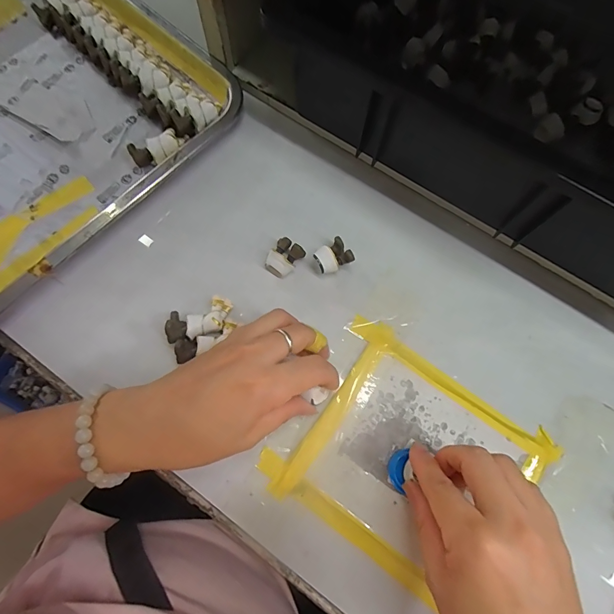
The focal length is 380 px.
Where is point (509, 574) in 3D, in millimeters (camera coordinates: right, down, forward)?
(91, 120, 169)

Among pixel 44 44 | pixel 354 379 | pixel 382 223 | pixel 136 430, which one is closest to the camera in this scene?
pixel 136 430

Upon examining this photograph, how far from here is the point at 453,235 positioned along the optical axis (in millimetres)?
322

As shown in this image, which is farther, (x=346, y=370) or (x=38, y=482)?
(x=346, y=370)

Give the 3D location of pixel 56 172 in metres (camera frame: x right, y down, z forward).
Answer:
(-0.208, -0.112, 0.312)

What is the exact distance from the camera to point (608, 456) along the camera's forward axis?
0.272m

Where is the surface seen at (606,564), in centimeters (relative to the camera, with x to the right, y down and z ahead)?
(20.1, 17.2, 25.2)

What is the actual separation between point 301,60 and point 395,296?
0.648 feet

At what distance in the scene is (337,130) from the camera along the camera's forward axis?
33.4 centimetres

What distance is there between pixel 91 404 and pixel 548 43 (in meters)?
0.459

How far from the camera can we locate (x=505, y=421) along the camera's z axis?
0.275 metres

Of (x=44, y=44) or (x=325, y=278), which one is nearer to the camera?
(x=325, y=278)

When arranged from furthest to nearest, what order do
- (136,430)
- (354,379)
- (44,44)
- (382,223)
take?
(44,44) > (382,223) > (354,379) > (136,430)

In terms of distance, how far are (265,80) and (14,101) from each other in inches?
8.78

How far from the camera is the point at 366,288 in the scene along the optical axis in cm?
30.3

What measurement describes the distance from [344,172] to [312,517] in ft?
0.897

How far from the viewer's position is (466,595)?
0.175m

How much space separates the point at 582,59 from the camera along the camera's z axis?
326 mm

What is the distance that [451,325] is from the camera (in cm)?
29.4

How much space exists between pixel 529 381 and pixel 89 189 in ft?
1.259

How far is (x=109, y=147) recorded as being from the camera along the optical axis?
326mm

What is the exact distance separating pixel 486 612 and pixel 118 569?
0.271m

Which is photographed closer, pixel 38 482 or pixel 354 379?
pixel 38 482
